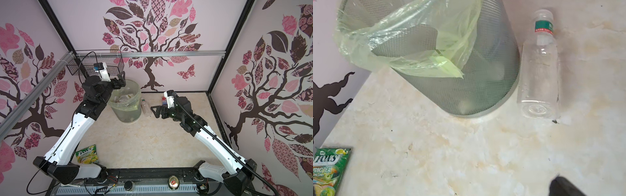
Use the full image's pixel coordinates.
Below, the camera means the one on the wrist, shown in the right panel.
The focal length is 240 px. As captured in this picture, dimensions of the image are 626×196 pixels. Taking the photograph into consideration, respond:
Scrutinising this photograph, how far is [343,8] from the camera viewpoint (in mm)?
361

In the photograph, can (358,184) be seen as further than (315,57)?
No

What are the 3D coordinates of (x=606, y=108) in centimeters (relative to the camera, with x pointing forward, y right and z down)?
(42.1, 20.8, 1.0)

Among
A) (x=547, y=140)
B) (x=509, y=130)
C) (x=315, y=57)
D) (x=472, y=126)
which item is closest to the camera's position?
(x=547, y=140)

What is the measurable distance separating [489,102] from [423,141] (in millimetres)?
171

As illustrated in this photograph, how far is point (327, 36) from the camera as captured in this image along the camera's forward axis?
63.4 cm

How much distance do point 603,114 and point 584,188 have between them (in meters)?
0.109

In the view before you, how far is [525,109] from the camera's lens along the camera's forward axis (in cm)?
43.1

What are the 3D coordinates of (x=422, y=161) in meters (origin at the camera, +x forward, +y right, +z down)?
(0.509, -0.102, 0.118)

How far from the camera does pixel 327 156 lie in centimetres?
59.4

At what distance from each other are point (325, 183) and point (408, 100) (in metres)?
0.263

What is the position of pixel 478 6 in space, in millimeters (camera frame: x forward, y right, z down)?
(304, 11, -112)

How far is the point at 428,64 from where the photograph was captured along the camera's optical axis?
321 millimetres

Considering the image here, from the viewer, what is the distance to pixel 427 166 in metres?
0.499

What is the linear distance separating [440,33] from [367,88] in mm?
508

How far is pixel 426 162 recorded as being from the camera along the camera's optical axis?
0.505m

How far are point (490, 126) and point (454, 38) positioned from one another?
231 millimetres

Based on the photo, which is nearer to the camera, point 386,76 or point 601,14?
point 601,14

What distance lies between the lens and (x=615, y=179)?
38.1cm

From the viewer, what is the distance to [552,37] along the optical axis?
1.525 ft

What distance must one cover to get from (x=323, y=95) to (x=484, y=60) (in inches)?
22.02

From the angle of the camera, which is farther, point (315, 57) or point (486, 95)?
point (315, 57)

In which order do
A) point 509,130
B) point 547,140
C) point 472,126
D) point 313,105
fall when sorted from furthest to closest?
1. point 313,105
2. point 472,126
3. point 509,130
4. point 547,140
